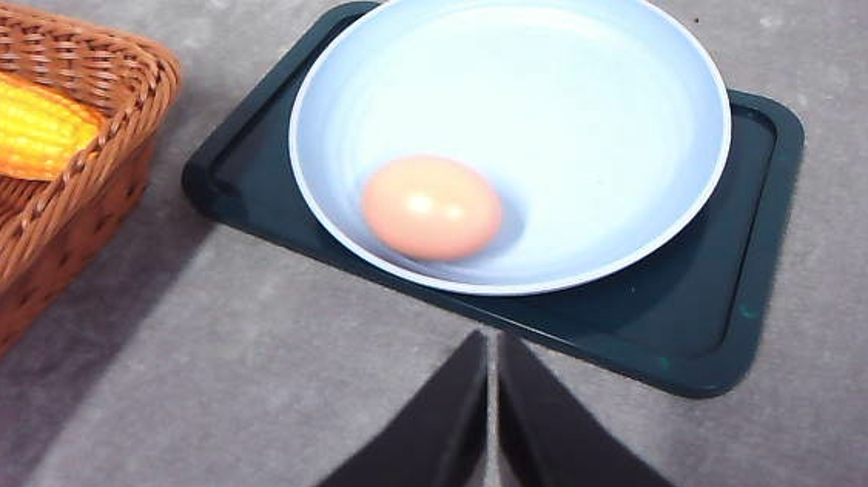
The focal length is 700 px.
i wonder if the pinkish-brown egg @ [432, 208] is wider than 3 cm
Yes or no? Yes.
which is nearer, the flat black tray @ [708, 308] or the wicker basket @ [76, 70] flat black tray
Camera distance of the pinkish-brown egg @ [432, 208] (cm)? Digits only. 27.1
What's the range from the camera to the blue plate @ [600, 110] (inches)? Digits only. 13.6
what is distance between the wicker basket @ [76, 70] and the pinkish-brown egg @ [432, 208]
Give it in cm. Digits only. 18.9
